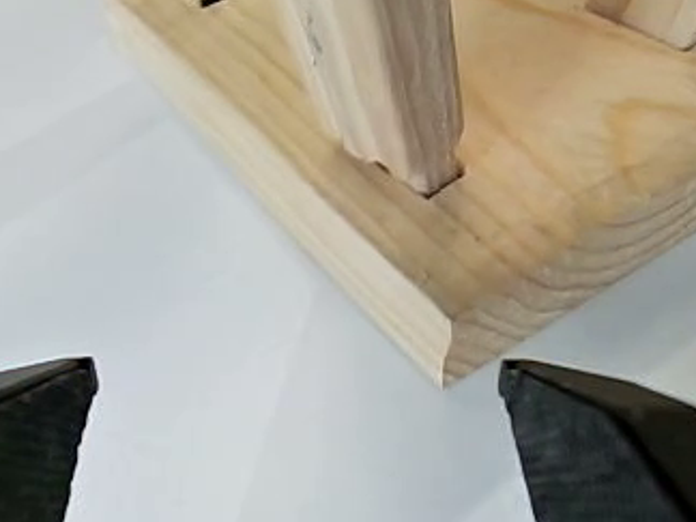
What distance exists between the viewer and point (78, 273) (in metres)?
0.19

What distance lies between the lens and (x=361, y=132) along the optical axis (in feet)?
0.56

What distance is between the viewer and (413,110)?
0.507 ft

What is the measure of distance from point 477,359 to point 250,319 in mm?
60

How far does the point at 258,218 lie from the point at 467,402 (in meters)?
0.09

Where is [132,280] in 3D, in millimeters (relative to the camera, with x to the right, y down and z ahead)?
(-64, 6, 188)

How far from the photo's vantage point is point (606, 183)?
0.533 ft

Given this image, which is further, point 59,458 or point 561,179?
point 561,179

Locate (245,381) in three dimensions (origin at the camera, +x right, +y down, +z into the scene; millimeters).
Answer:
(-25, 30, 157)

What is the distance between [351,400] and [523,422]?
2.50 inches

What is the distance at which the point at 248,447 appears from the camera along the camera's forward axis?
144mm

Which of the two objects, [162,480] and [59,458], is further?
[162,480]

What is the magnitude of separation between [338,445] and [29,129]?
0.19 meters

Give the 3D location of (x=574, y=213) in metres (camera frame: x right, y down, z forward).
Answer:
(0.051, -0.010, 0.157)

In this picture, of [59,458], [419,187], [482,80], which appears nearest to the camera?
[59,458]

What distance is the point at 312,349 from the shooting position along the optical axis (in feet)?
0.53

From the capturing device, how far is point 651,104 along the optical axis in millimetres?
181

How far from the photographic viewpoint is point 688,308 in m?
0.16

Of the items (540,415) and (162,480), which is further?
(162,480)

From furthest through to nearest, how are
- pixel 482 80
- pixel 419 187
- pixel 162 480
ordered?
pixel 482 80 → pixel 419 187 → pixel 162 480

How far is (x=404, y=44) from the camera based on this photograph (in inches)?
5.64

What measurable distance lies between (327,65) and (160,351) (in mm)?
83

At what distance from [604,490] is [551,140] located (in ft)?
0.40
